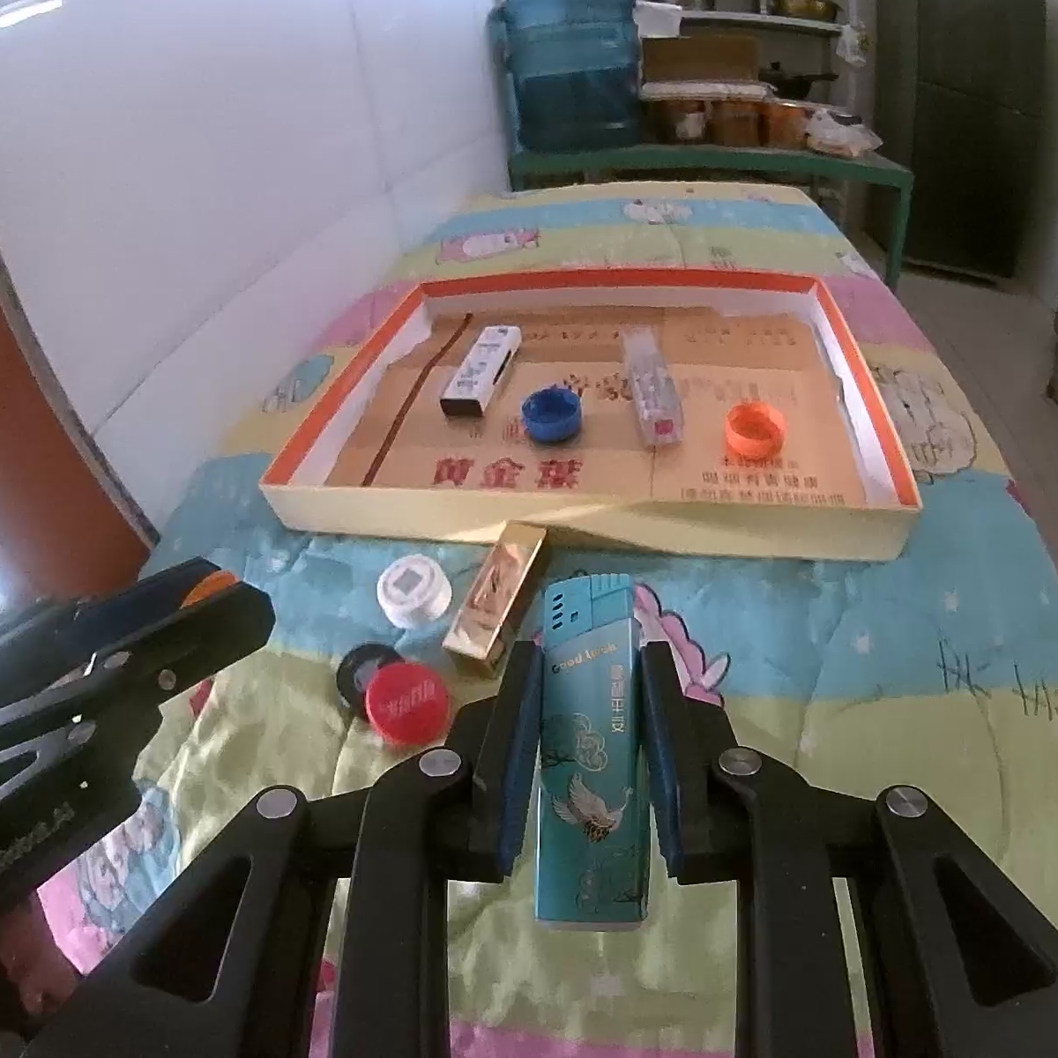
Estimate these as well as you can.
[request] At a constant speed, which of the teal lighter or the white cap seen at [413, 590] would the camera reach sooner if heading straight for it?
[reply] The teal lighter
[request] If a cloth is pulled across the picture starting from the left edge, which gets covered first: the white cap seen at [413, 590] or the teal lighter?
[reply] The white cap
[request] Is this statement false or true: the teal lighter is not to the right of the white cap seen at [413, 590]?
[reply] False
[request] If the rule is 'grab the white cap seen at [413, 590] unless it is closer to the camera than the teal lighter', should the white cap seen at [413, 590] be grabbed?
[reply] Yes
